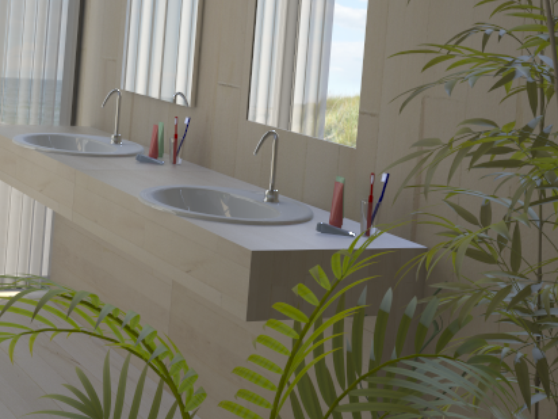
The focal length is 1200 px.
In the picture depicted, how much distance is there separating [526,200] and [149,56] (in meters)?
2.95

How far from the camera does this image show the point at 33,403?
4060 millimetres

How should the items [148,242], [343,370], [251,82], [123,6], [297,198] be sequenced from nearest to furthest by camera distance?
[343,370] → [148,242] → [297,198] → [251,82] → [123,6]

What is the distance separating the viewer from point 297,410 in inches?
74.4

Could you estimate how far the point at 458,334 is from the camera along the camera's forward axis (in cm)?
319

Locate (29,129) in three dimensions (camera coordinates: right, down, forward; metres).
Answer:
(-1.05, -0.33, 4.99)

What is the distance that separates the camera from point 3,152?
4703mm

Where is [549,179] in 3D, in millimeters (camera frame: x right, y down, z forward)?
(418, -51, 1951)

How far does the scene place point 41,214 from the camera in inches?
211

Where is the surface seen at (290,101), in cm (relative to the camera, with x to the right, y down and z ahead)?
(4, -34, 386)

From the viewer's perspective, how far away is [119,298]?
469 cm

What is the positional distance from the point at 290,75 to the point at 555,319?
1.89 metres

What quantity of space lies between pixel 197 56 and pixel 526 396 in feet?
8.64

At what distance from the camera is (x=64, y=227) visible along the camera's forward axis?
521 centimetres

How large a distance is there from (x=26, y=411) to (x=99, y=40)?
1.86 metres

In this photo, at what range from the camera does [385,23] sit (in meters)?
3.41

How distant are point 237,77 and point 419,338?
7.87 feet

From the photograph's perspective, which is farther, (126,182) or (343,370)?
(126,182)

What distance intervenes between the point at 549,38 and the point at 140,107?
301cm

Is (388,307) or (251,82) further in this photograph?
(251,82)

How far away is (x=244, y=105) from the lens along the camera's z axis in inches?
162

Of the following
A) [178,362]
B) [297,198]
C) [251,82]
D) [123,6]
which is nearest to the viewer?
[178,362]
